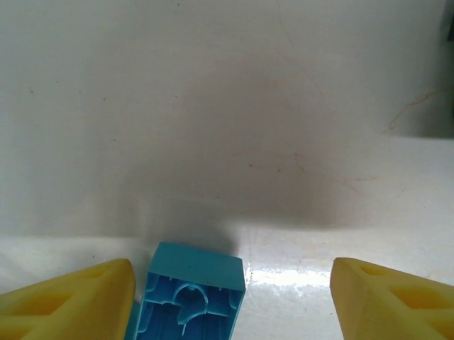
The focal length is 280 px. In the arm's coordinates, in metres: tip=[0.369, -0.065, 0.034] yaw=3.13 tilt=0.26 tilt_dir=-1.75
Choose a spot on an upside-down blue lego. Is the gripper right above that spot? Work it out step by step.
Upside-down blue lego: at (190, 294)
Going straight down, the gripper lands at: (232, 273)
Error right in the picture ≈ -0.014 m
Error up in the picture ≈ -0.006 m
Picture right, in the arm's axes = (cos(yaw), sin(yaw)) = (cos(3.13), sin(3.13)) = (-1.000, 0.012)
Picture up, in the arm's axes = (-sin(yaw), cos(yaw)) = (-0.012, -1.000)
Move = error right × picture right + error up × picture up = -0.014 × (-1.000, 0.012) + (-0.006) × (-0.012, -1.000) = (0.014, 0.006) m
Goal = tip + move = (0.369, -0.065) + (0.014, 0.006) = (0.383, -0.059) m
Distance to move = √(0.014² + 0.006²) = 0.015 m
Lined up (within 0.02 m)? 0.015 < 0.02, so yes
